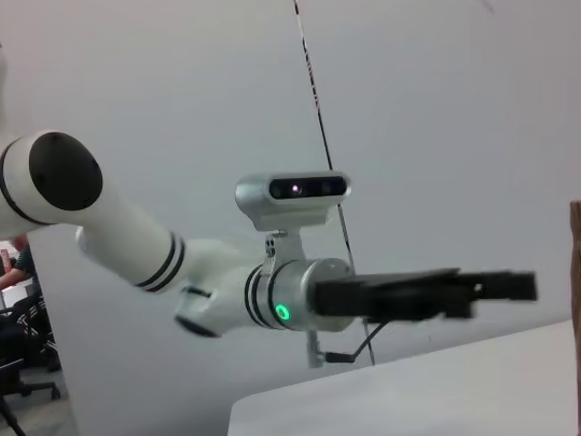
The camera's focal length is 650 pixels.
Next, the distance between pixel [7, 294] and pixel [398, 33]. Give it in inches.

The distance from pixel [7, 294] to pixel [398, 33] is 178.2 in.

In this picture, how far from the camera is pixel [24, 90]? Give it in inches.

The distance from the camera to pixel [24, 90] comes out to 32.7 in.

What's the distance from my viewpoint to pixel [551, 425]? Give it in inches.

Along the camera's viewing axis, pixel [551, 425] is 23.2 in out.

Work out how far pixel [7, 294] is from the camera's viewpoint. Give it in inches.

Seen from the camera, pixel [7, 294] lies at a depth of 187.0 in.

How distant is pixel [551, 425] from pixel [479, 104]? Give it in inches.

The vector from pixel [479, 104] to pixel [551, 425] has a length of 17.4 in.

Measure pixel [24, 90] to pixel [568, 148], straight line. Give it in inches.

The actual distance between pixel [24, 90] and pixel [568, 148] is close to 28.0 in.

I need to know if pixel [479, 104] is closer than 72 in to the camera. Yes or no?

yes

What's the camera's distance to pixel [398, 33]? Give it in inches.

The camera sees pixel [398, 33] at a depth of 33.8 in.

